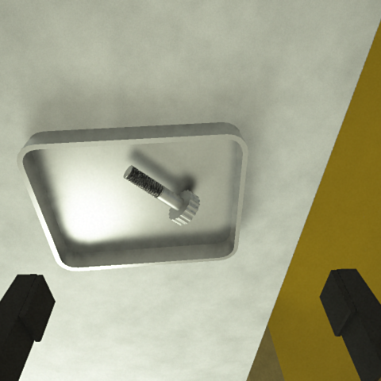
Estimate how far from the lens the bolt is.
Around 332 mm
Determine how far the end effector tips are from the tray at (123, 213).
Around 270 mm
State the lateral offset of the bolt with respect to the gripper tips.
Left by 7 mm
